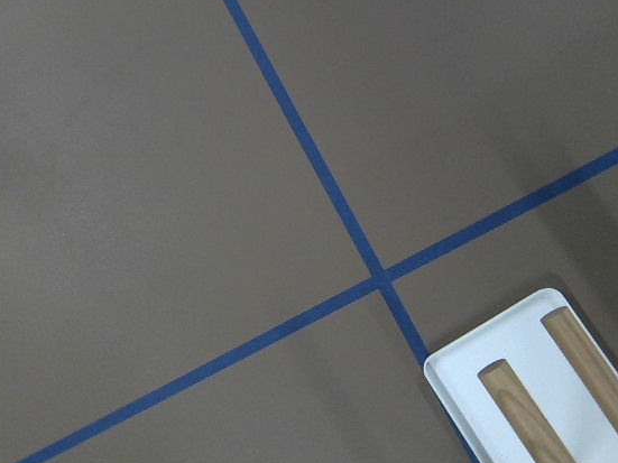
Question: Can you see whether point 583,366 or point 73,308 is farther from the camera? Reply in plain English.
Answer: Point 73,308 is further.

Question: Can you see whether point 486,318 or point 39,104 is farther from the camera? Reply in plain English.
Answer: Point 39,104 is further.

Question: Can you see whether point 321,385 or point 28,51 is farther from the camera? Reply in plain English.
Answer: Point 28,51 is further.

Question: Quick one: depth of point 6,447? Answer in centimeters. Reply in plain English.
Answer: 42.7 cm.

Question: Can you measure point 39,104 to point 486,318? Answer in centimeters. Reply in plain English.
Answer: My estimate is 40.4 cm.

